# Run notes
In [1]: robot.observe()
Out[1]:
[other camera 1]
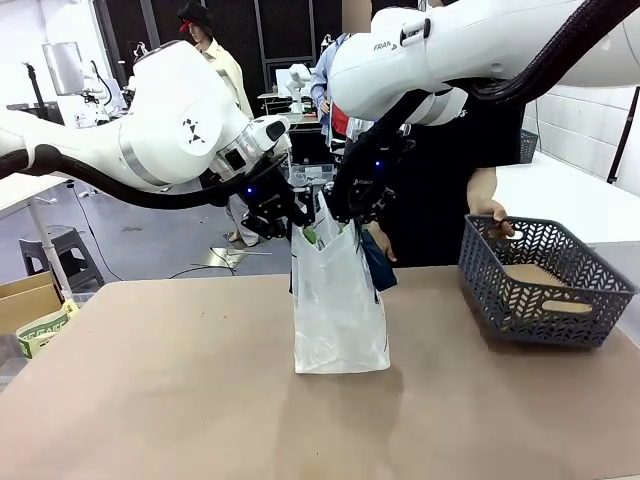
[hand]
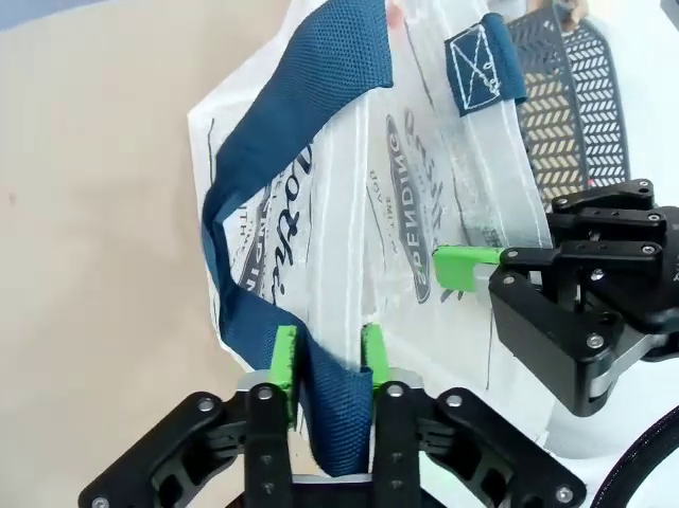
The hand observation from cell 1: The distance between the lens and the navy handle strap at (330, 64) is 11.6 centimetres.
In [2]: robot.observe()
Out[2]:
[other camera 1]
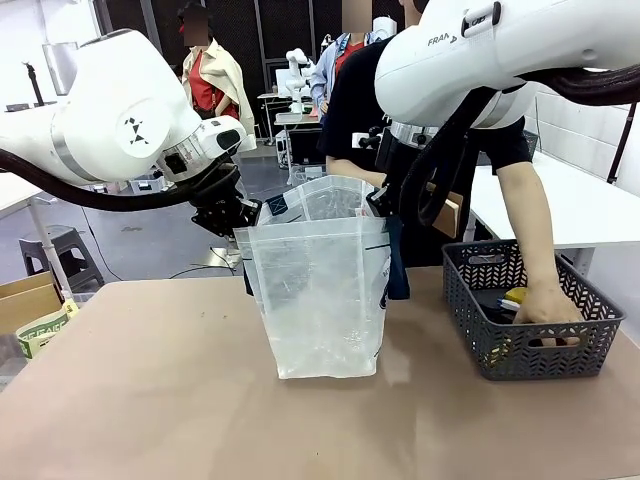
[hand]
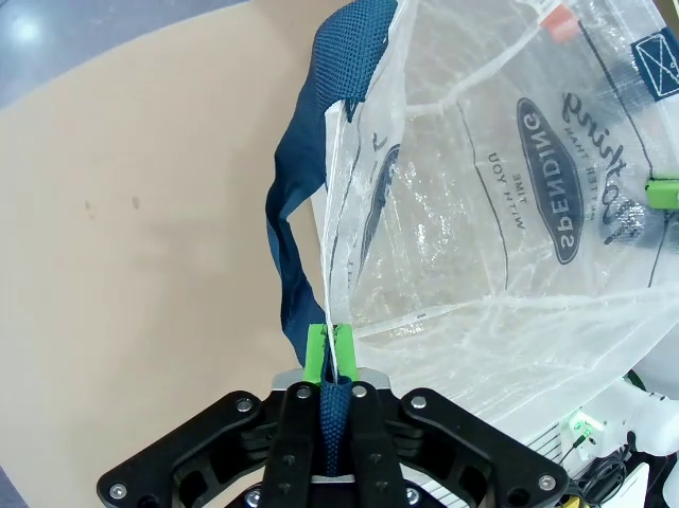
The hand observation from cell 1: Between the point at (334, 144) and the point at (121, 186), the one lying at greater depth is the point at (121, 186).
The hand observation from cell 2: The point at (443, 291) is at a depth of 34.3 centimetres.
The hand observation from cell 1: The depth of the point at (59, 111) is 28.0 centimetres.
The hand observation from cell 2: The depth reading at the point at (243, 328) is 38.1 centimetres.
